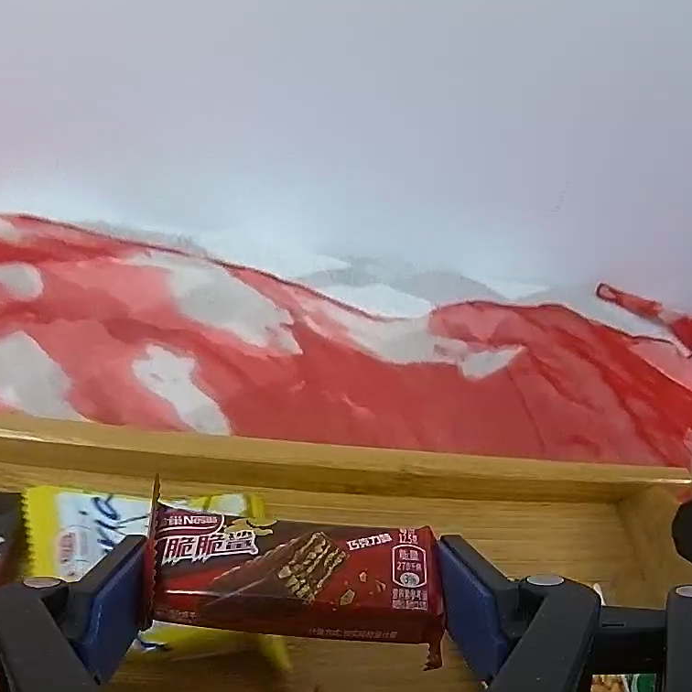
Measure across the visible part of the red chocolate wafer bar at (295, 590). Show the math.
True span ≈ 2.4 cm
Edges: (290, 636), (305, 521)
Apparent span = √((305 - 290)² + (636 - 521)²) = 116 px
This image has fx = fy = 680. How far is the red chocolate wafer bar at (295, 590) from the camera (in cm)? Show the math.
Distance = focal length · true span / apparent span = 680 · 2.4 / 116 = 14.1 cm
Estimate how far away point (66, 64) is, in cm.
39.4
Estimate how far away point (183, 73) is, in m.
0.405
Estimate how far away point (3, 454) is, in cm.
24.9
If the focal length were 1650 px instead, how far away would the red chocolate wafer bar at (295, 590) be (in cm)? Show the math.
Distance = focal length · true span / apparent span = 1650 · 2.4 / 116 = 34.1 cm
